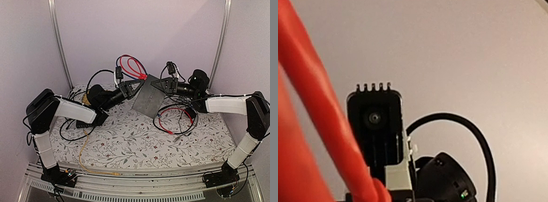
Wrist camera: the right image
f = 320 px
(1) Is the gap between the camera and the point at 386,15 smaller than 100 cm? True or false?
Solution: True.
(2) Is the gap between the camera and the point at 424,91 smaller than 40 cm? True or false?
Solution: False.
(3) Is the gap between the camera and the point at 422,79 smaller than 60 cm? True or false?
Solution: False.
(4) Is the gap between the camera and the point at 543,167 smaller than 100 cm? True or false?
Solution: True.
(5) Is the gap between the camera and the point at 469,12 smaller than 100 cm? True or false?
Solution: True.
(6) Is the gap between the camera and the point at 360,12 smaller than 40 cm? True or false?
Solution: False.
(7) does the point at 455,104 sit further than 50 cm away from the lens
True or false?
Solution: True.
